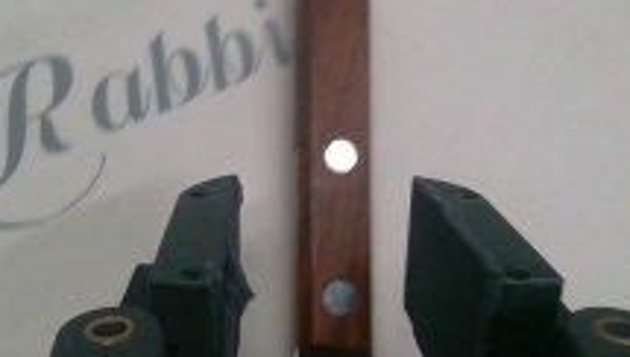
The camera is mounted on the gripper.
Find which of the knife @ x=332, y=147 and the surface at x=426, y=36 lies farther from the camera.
The surface at x=426, y=36
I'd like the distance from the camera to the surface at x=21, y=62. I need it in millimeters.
120 millimetres
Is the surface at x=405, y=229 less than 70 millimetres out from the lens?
No
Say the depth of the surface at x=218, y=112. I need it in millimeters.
129 millimetres
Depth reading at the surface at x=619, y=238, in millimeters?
151 millimetres
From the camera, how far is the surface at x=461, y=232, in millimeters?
83 millimetres
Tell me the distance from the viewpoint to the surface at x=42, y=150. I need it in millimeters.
114 millimetres
